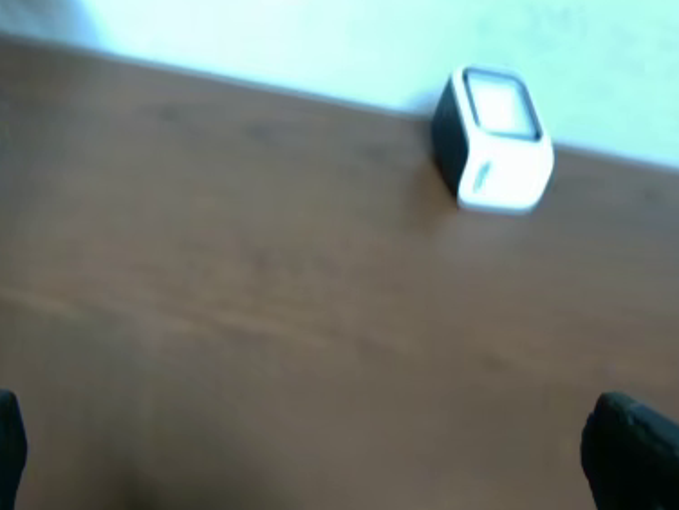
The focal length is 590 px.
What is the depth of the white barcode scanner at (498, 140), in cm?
55.1
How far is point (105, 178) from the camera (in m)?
0.450
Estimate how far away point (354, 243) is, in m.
0.460
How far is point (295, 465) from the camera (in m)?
0.304
